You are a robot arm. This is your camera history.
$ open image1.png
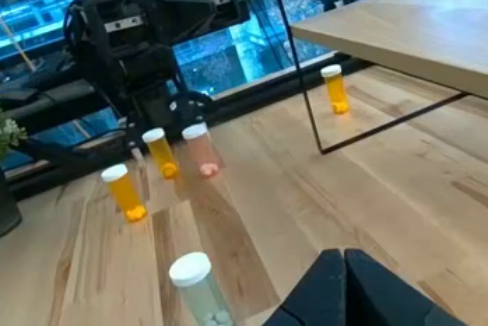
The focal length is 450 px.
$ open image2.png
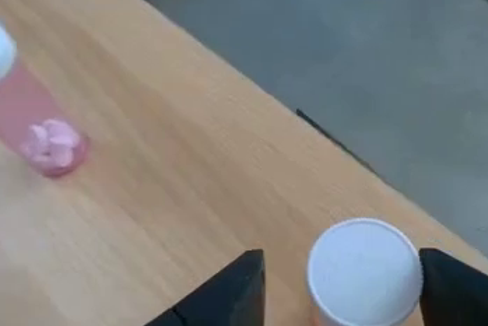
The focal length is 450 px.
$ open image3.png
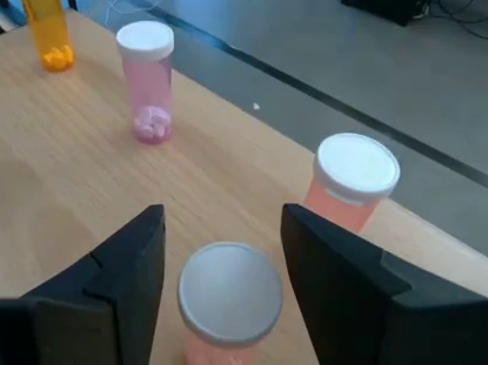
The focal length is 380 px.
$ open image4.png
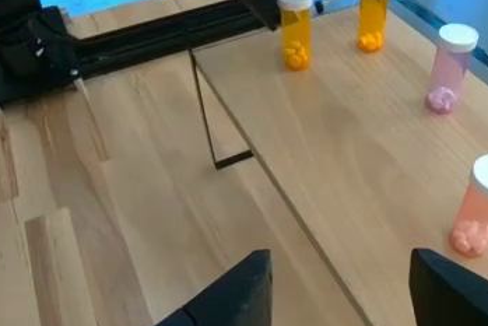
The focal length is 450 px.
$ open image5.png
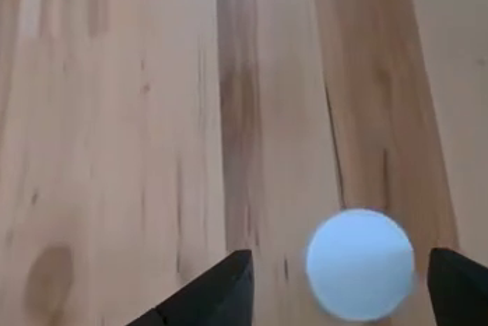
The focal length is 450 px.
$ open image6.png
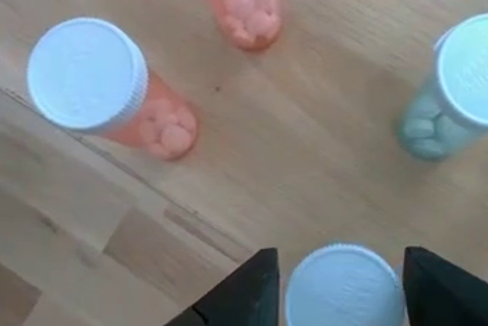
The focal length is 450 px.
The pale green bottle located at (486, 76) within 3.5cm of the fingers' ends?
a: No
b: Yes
a
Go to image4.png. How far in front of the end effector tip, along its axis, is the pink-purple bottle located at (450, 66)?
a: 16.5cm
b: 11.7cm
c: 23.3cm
c
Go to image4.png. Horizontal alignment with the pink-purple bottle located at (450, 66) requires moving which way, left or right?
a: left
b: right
b
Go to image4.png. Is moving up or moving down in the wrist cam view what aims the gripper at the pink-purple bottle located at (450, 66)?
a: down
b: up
b
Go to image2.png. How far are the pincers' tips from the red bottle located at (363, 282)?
1.0cm
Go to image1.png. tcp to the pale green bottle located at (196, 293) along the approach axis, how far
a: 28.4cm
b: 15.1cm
b
